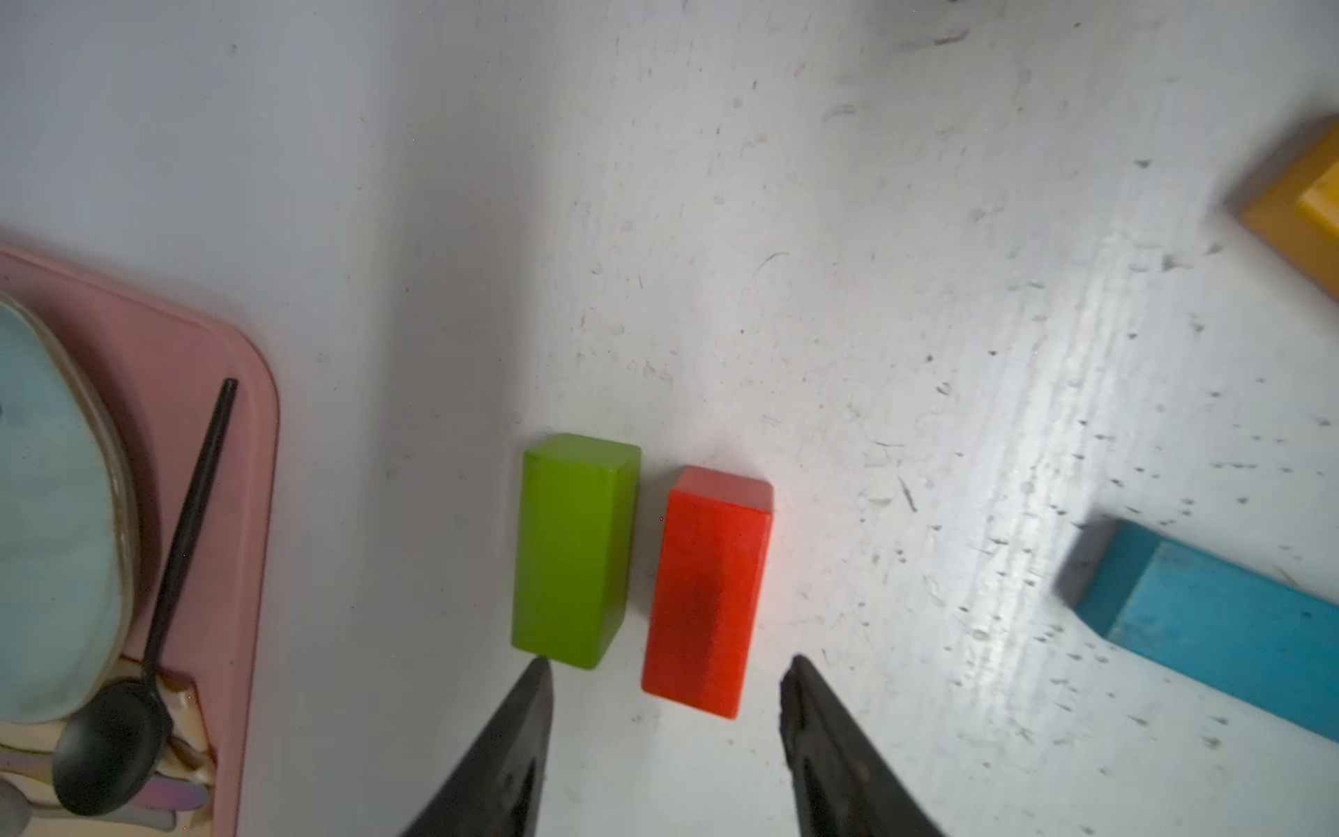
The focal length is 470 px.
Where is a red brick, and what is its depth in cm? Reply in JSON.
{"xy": [706, 591], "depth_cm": 13.3}
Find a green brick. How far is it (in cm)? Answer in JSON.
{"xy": [574, 550], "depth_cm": 14.1}
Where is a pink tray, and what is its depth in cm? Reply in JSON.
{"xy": [245, 436], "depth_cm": 20.1}
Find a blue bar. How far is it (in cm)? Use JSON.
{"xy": [1218, 637], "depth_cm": 11.8}
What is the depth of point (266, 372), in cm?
19.4
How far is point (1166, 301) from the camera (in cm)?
12.5
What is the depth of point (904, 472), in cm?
14.4
